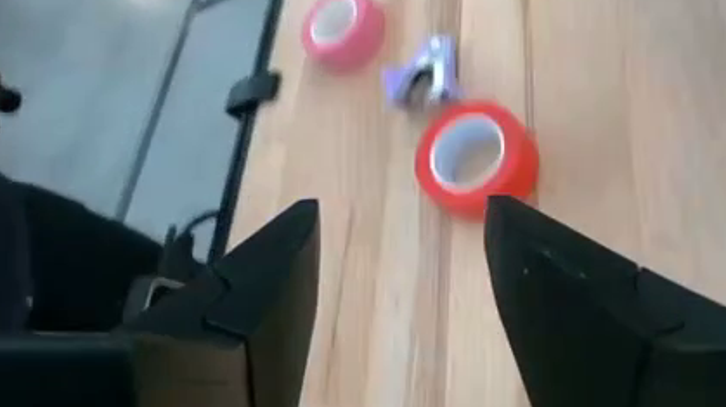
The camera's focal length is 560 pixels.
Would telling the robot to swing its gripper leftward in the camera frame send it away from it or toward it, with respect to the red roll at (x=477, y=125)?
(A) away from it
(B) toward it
(A) away from it
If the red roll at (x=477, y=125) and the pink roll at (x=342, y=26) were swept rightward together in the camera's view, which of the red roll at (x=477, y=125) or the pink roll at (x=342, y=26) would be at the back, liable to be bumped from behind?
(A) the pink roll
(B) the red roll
(A) the pink roll
